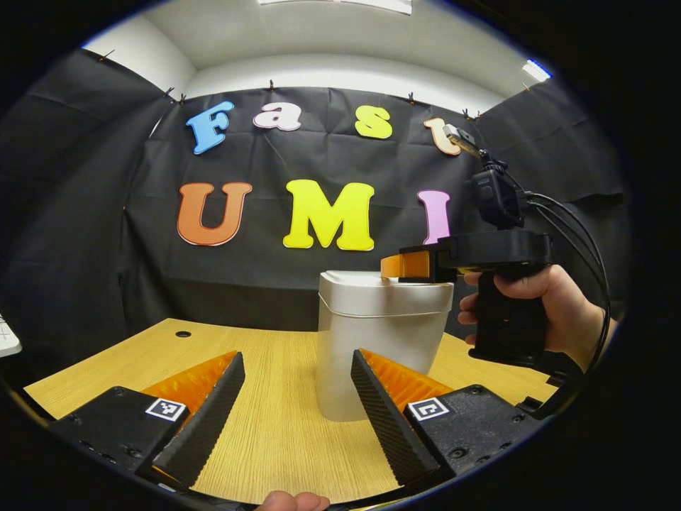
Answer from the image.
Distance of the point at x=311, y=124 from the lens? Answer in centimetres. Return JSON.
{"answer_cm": 85.7}
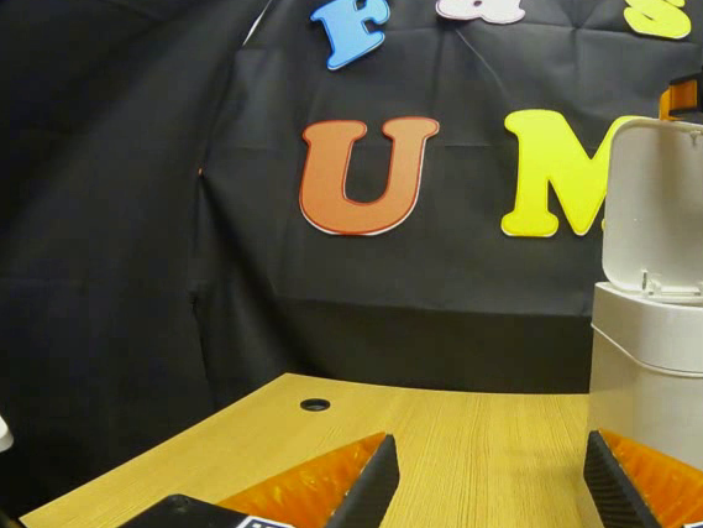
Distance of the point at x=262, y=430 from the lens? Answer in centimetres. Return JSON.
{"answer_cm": 53.4}
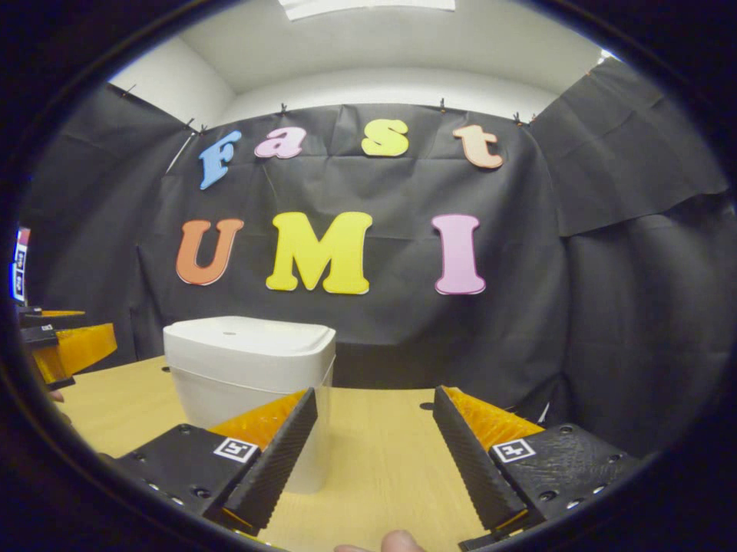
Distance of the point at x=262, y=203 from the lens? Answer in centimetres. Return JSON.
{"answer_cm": 82.9}
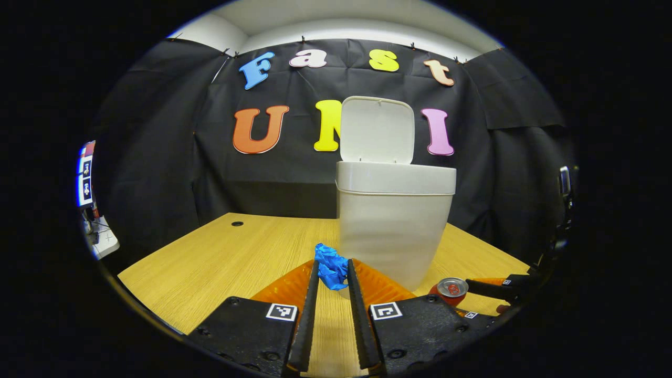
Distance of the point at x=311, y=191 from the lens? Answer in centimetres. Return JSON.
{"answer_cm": 74.3}
